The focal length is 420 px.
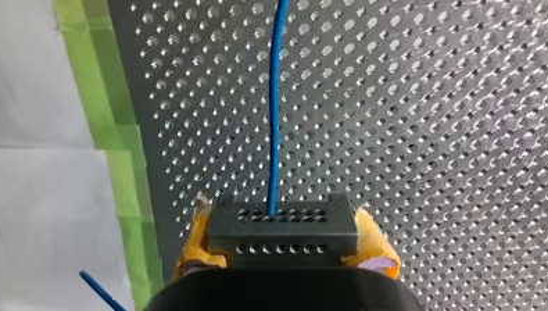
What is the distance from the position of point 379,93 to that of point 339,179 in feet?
0.324

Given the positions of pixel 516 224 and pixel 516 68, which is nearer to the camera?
pixel 516 68

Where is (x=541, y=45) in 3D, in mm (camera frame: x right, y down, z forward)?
(234, -96, 369)

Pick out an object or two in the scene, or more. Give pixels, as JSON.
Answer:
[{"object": "blue cable", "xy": [274, 93]}, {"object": "dark connector", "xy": [282, 229]}]

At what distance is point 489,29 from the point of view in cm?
36.7

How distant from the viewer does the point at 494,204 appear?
0.434 m

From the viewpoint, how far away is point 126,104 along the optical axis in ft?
1.370

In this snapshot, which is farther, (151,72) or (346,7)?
(151,72)

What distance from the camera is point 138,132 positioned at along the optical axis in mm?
429

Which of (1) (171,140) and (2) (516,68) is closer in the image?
(2) (516,68)

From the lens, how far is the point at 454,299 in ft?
1.595

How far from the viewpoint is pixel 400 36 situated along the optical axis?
374mm

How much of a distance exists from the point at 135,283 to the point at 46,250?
0.116m

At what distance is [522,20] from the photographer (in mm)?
361

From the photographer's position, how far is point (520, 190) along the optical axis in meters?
0.427

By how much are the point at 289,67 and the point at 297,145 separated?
0.079 metres

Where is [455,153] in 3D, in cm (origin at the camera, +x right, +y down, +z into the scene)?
(18.0, -0.2, 41.4)

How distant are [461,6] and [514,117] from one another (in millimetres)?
119
